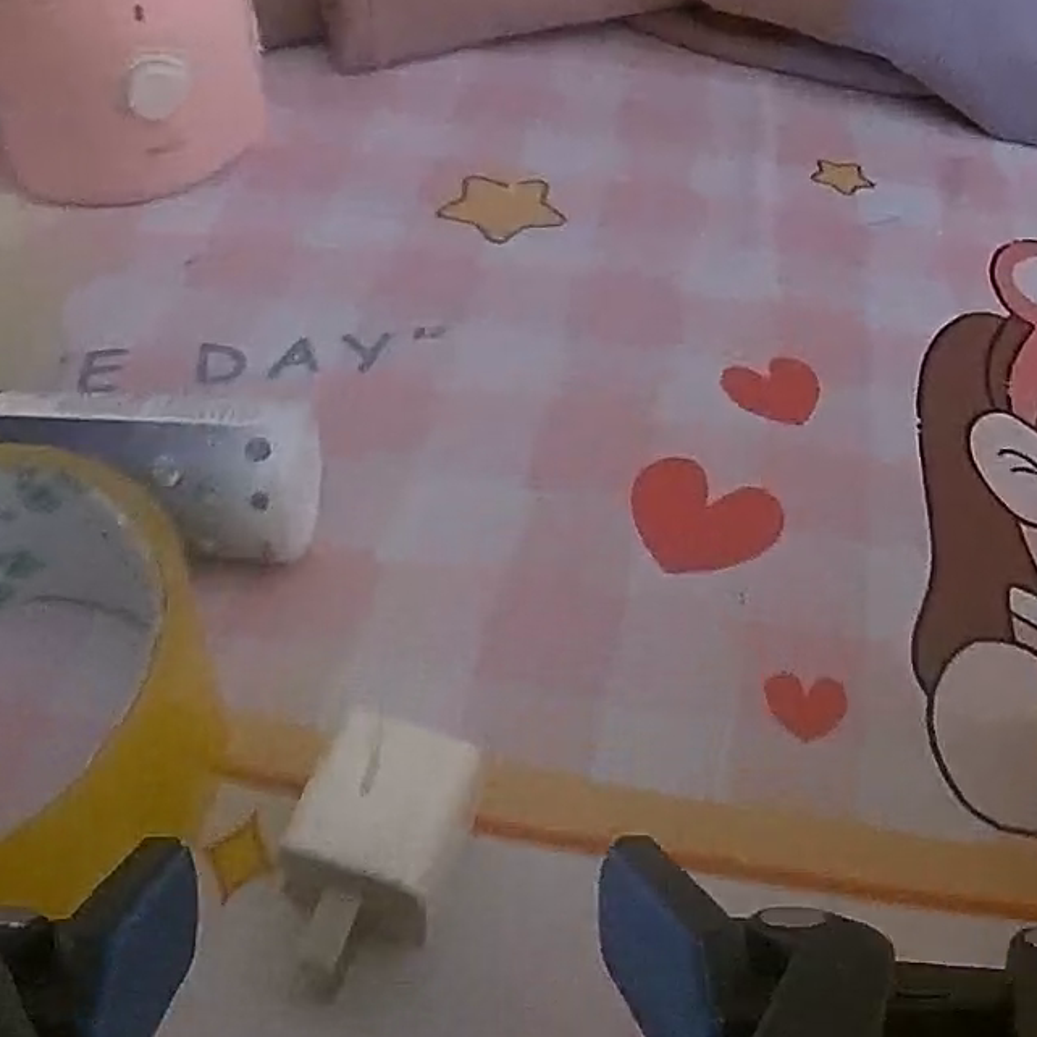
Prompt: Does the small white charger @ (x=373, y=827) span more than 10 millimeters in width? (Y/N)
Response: Y

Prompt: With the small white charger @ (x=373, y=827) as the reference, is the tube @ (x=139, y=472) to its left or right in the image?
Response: left

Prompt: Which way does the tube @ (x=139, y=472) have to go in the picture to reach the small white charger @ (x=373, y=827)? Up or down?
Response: down

